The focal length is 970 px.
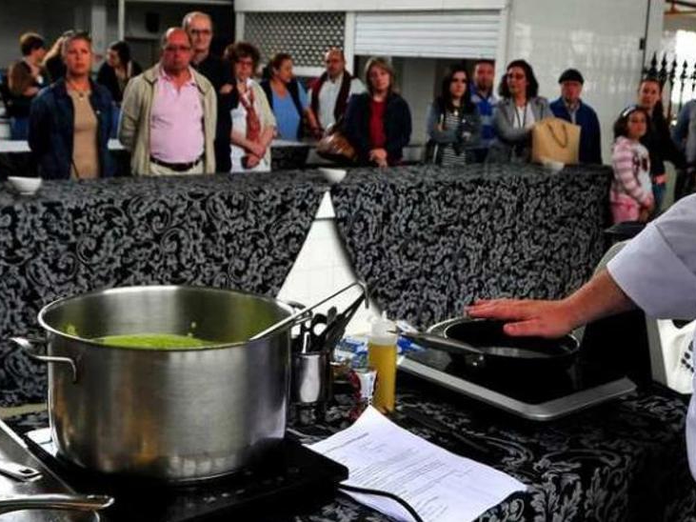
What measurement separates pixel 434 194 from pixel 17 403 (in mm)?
1753

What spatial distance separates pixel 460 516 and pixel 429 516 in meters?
0.04

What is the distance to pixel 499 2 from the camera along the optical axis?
778 centimetres

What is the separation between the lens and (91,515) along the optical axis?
985 mm

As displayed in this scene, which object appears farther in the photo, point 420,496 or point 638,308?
point 638,308

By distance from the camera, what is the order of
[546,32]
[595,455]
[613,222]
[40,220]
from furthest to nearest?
[546,32] → [613,222] → [40,220] → [595,455]

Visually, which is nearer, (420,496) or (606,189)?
(420,496)

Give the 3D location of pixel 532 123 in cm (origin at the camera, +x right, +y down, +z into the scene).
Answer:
(109, -81, 570)

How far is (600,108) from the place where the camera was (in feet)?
27.4

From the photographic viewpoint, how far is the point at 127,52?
245 inches

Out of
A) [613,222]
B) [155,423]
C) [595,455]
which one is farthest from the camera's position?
[613,222]

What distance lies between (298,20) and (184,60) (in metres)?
6.06

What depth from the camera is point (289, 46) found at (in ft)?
33.8

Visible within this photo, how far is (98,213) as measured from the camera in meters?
2.94

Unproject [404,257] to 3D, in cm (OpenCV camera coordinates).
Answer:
(22, -1, 384)

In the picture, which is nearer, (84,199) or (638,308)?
(638,308)

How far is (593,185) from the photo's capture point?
15.7 ft

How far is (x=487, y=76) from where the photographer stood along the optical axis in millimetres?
6455

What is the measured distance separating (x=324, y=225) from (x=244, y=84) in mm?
2123

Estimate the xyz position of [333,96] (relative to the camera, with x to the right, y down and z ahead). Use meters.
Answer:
(-0.10, -1.17, 6.96)

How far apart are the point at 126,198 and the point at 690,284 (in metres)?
1.96

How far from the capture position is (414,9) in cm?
865

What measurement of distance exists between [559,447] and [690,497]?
1.00 feet
